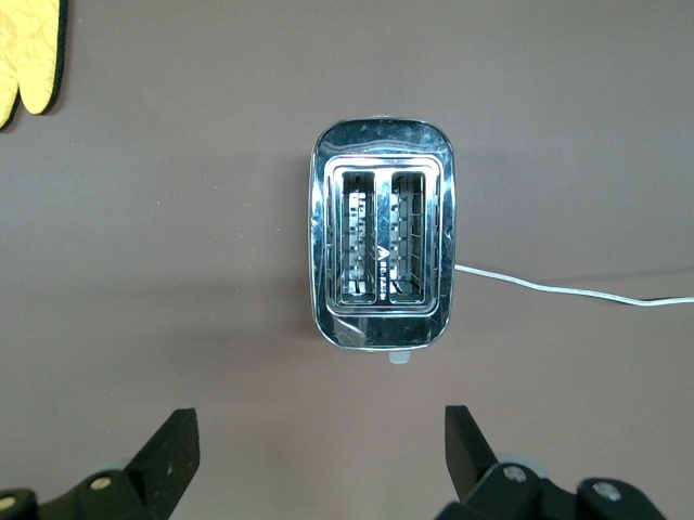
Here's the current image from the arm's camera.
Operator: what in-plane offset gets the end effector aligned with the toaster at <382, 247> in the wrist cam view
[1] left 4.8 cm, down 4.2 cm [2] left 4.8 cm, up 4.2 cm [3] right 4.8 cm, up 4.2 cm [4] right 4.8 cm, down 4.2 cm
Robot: 3
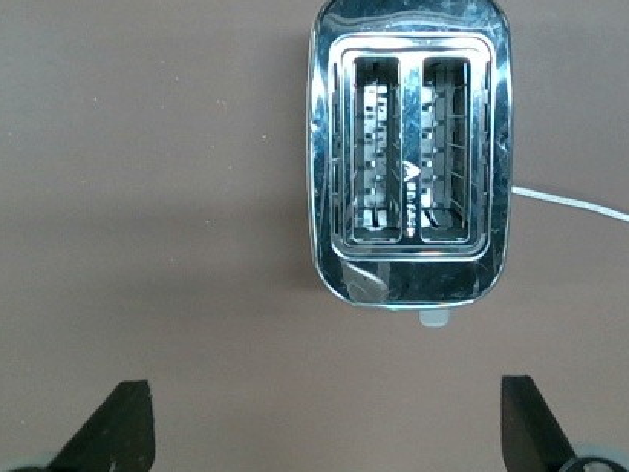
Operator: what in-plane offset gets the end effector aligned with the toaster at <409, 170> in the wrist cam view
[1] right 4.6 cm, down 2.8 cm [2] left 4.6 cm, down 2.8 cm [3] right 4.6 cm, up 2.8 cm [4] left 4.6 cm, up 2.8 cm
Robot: 3
